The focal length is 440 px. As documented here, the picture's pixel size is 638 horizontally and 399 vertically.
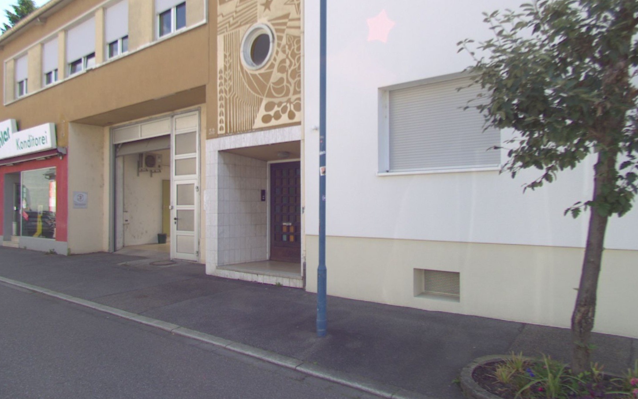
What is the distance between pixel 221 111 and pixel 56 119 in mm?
7559

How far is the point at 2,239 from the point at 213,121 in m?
11.1

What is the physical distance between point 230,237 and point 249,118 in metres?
2.43

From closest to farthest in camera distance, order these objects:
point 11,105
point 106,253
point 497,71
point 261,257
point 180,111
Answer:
point 497,71
point 261,257
point 180,111
point 106,253
point 11,105

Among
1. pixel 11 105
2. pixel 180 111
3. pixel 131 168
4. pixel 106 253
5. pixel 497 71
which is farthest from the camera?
pixel 11 105

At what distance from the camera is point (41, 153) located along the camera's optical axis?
13533 mm

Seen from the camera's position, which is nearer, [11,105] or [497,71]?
[497,71]

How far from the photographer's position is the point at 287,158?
9.56m

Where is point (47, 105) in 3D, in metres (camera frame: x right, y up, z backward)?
(-8.76, 2.96, -13.57)

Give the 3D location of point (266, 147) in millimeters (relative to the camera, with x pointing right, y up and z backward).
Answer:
(-1016, 982, -8416)

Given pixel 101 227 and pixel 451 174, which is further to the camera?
pixel 101 227

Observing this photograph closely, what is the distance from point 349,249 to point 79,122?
397 inches

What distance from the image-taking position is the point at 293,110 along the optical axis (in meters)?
7.77

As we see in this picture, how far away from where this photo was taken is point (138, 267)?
33.9 ft

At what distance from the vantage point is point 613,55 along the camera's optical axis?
3.36 meters

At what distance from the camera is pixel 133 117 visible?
40.3 feet

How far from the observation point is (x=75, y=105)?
40.9 feet

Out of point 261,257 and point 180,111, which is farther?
point 180,111

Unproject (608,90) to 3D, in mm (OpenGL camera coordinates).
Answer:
(1921, 709, -3097)

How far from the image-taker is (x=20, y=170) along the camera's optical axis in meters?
14.7

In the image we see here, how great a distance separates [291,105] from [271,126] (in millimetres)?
558

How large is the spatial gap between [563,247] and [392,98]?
10.1 feet

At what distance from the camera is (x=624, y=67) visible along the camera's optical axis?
10.5ft
